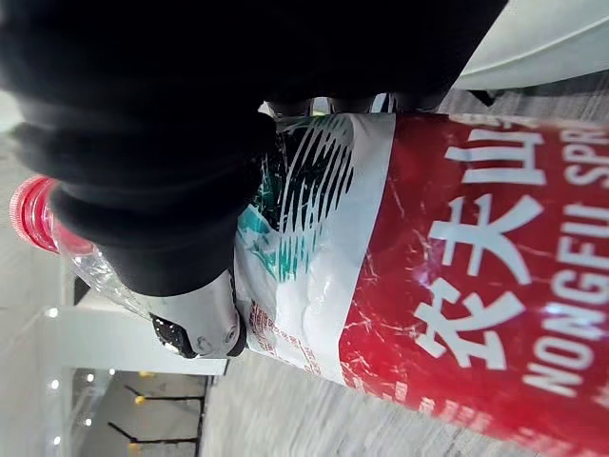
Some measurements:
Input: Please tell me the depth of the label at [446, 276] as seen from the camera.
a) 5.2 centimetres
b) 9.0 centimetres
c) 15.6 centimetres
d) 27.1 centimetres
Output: a) 5.2 centimetres
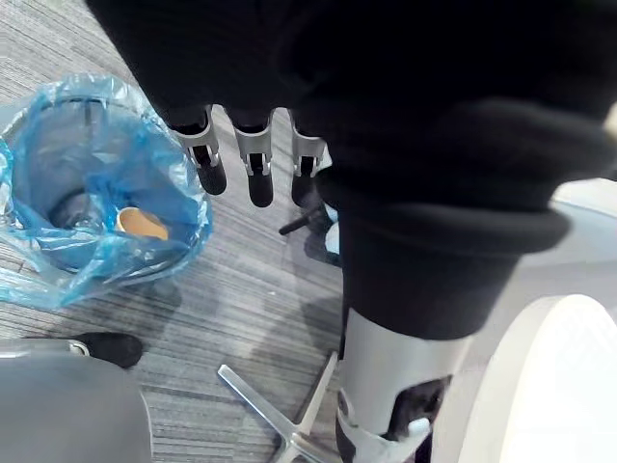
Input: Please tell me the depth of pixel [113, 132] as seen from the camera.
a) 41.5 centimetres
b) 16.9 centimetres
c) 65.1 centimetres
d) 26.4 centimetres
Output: a) 41.5 centimetres
